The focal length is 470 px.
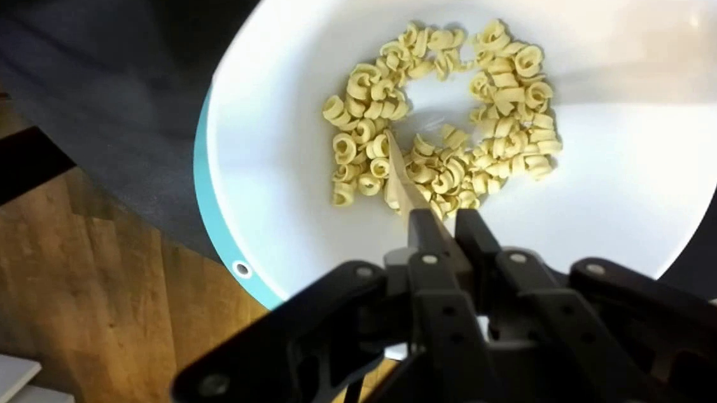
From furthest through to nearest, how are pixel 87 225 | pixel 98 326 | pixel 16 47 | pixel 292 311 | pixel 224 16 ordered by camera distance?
pixel 98 326 → pixel 87 225 → pixel 16 47 → pixel 224 16 → pixel 292 311

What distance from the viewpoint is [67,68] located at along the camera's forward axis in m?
0.48

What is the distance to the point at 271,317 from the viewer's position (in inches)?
4.08

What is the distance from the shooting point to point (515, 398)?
0.08 m

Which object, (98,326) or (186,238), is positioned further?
(98,326)

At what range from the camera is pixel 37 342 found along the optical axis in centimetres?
206.6

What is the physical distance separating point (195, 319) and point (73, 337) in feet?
2.04

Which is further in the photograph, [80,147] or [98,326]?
[98,326]

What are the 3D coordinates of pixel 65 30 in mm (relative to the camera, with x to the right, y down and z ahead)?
(-290, -169, 466)

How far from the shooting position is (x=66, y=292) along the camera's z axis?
188.7 cm

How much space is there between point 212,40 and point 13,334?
227.4cm

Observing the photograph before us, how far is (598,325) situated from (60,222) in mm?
2003

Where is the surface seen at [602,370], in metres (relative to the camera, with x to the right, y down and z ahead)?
(0.041, 0.028, 0.077)

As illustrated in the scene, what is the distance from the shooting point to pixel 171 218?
1.783 feet

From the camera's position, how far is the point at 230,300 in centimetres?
174.0

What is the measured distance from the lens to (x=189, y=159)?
502mm

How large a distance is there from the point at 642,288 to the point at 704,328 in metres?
0.02
